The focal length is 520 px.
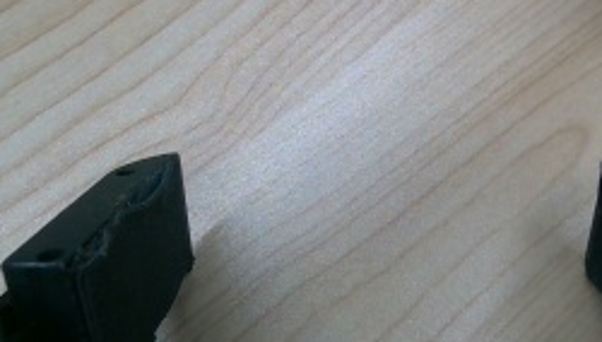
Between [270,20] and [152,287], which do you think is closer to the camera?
[152,287]

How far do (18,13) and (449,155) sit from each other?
0.109 metres

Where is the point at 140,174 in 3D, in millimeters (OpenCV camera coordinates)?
(-24, 1, 84)

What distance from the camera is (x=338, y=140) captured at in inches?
4.42

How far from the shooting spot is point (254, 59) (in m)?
0.124

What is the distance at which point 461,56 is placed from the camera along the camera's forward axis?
0.120 meters

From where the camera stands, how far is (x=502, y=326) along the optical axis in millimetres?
91

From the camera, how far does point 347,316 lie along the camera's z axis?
0.311 feet

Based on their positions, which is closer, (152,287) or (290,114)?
(152,287)

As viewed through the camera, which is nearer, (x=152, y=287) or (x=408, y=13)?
(x=152, y=287)

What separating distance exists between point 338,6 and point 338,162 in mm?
44

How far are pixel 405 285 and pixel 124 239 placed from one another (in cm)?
5.1

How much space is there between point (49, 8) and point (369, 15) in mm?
78

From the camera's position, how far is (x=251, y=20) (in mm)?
130

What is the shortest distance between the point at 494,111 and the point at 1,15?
120 millimetres

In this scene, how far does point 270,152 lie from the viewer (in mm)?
112

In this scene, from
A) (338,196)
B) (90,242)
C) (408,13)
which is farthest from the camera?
(408,13)

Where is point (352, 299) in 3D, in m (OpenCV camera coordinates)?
(0.010, 0.024, 0.096)

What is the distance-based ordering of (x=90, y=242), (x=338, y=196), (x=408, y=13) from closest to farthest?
(x=90, y=242) → (x=338, y=196) → (x=408, y=13)

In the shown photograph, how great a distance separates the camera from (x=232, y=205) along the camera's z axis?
0.107m

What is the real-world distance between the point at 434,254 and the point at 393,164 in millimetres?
21

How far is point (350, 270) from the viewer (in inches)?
3.89

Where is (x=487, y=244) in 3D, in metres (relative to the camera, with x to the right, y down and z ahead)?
(0.037, 0.014, 0.099)
